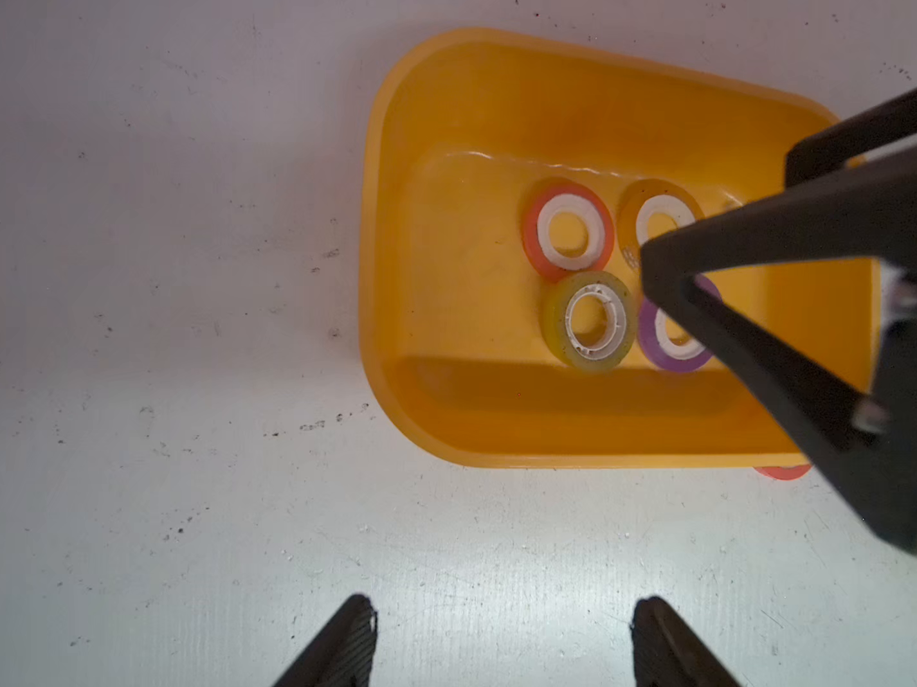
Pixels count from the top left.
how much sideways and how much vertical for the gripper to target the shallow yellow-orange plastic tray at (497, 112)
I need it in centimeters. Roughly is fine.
Pointing the fingers straight at the shallow yellow-orange plastic tray calls for a shift of 0 centimetres left and 10 centimetres up.

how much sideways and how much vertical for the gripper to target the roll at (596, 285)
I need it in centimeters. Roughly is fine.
Pointing the fingers straight at the roll at (596, 285) calls for a shift of 5 centimetres right and 3 centimetres up.

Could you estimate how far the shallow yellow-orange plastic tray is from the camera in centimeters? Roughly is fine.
The depth of the shallow yellow-orange plastic tray is 21 centimetres.

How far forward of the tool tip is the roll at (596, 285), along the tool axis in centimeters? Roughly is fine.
The approach depth from the fingertips to the roll at (596, 285) is about 16 centimetres.

